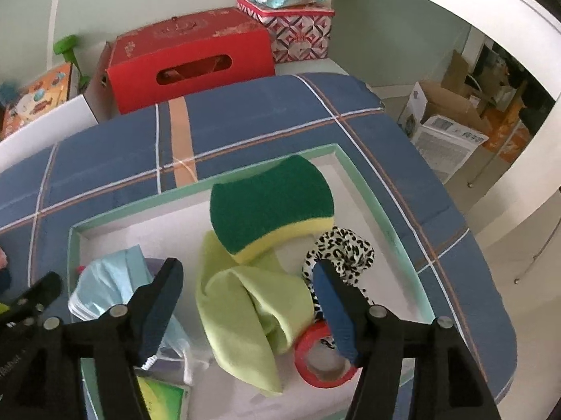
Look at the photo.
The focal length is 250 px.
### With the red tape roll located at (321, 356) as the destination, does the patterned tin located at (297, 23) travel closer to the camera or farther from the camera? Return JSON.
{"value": "closer"}

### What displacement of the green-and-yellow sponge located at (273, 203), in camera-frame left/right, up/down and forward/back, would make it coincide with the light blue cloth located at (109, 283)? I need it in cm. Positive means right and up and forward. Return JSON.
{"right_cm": -12.1, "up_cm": -5.9, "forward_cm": -3.5}

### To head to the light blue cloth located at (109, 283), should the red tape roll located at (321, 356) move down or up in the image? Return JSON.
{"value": "up"}

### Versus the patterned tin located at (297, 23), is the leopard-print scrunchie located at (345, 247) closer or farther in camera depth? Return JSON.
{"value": "closer"}

